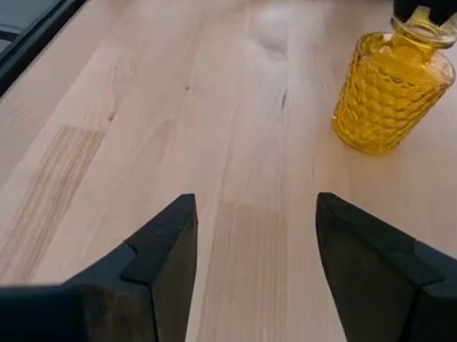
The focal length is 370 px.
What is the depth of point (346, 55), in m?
0.41
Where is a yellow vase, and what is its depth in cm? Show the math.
Location: (400, 77)
Endpoints: (340, 137), (436, 26)
Apparent size = sqrt((436 - 340)**2 + (137 - 26)**2) = 147 px
Physical size ~ 10.5 cm
Distance = focal length * physical size / apparent size = 370 * 10.5 / 147 = 26.4 cm
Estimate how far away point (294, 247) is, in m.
0.24
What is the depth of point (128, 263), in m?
0.07
